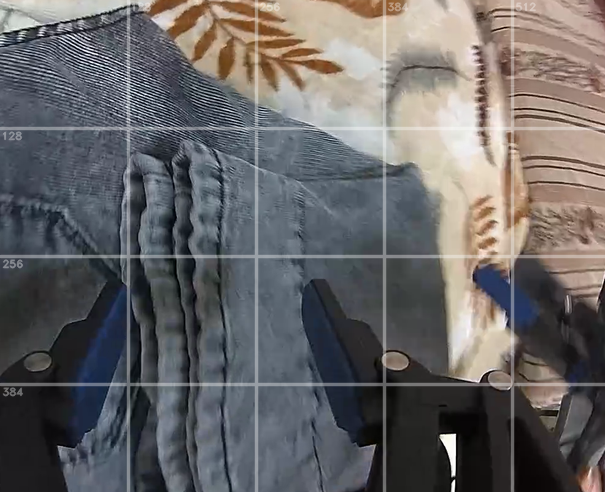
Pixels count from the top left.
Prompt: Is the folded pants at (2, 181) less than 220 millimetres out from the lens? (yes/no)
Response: Yes.

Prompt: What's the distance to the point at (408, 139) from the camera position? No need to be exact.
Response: 301 millimetres.

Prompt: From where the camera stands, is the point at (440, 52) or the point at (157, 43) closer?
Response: The point at (157, 43).

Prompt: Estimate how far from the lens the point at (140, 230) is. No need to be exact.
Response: 130 millimetres.

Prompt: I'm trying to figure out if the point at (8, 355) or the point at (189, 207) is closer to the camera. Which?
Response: The point at (8, 355).

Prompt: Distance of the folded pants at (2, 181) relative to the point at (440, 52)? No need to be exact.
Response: 452 millimetres.

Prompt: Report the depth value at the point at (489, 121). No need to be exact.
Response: 456 millimetres.

